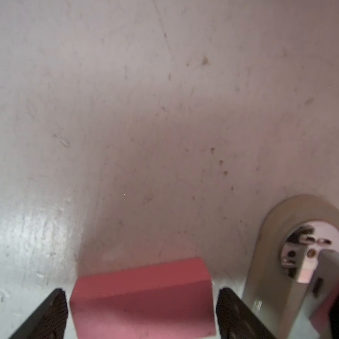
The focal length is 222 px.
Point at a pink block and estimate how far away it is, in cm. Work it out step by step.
Position in the image: (142, 313)
Endpoints: (73, 319), (213, 295)
Span in the image = sqrt((213 - 73)^2 + (319 - 295)^2) = 142 px
Physical span: about 6.0 cm
Distance from the camera = focal length * physical span / span in the image = 222 * 6.0 / 142 = 9.4 cm
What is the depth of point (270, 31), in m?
0.088
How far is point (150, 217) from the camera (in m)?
0.103
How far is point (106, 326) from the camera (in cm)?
9.5
